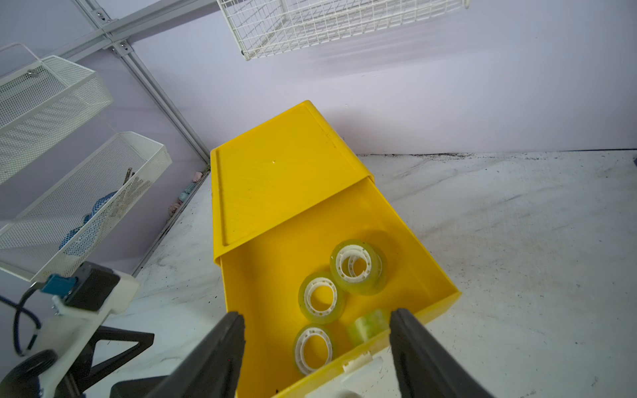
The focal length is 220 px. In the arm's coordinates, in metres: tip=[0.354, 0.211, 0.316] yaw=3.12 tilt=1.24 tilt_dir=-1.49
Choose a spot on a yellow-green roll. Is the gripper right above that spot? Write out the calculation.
Yellow-green roll: pixel (372, 322)
Where the gripper would land: (352, 360)
Gap right in the picture ≈ 0.016 m
Gap up in the picture ≈ 0.027 m
Picture right, in the arm's axes = (cos(yaw), sin(yaw)) = (cos(3.12), sin(3.12)) = (-1.000, 0.022)
Picture up, in the arm's axes = (-sin(yaw), cos(yaw)) = (-0.022, -1.000)
Move = gap right · picture right + gap up · picture up = 0.016 · (-1.000, 0.022) + 0.027 · (-0.022, -1.000) = (-0.017, -0.027) m
Target = tip + move = (0.354, 0.211) + (-0.017, -0.027) = (0.337, 0.184) m
Length of the move = √((-0.017)² + (-0.027)²) = 0.032 m
Lined up (within 0.02 m)? 0.032 ≥ 0.02, so no
